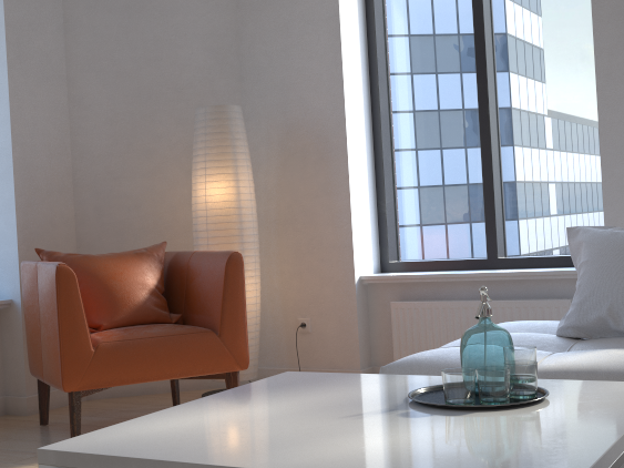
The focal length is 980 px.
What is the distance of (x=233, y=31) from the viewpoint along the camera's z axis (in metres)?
5.63

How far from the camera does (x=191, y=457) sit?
191 centimetres

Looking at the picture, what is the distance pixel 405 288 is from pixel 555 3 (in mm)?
1693

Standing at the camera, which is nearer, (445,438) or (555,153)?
(445,438)

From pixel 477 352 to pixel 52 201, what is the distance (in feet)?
11.0

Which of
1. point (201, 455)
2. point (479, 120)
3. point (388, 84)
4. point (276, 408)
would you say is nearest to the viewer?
point (201, 455)

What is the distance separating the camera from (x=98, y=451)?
199 centimetres

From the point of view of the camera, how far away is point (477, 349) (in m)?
2.43

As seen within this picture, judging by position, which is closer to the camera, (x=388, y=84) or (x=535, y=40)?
(x=535, y=40)

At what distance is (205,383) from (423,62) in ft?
7.20

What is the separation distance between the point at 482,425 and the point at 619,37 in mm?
3086

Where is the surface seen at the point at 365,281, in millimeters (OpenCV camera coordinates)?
(287, 257, 5396)

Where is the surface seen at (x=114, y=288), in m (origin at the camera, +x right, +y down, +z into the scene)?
(-0.90, 0.25, 4.45)

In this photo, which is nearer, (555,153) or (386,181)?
(555,153)

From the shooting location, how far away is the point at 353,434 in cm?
206

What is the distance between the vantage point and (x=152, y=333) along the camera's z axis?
425cm

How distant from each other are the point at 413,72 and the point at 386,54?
0.21 metres

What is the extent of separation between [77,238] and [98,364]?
4.76 ft

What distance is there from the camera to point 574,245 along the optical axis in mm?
3862

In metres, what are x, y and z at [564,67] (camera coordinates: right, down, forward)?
(1.32, -0.87, 5.26)

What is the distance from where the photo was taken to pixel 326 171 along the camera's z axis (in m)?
5.41

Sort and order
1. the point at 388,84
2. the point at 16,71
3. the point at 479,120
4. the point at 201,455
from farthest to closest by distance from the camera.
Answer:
the point at 388,84, the point at 479,120, the point at 16,71, the point at 201,455

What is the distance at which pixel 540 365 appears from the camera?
3111mm
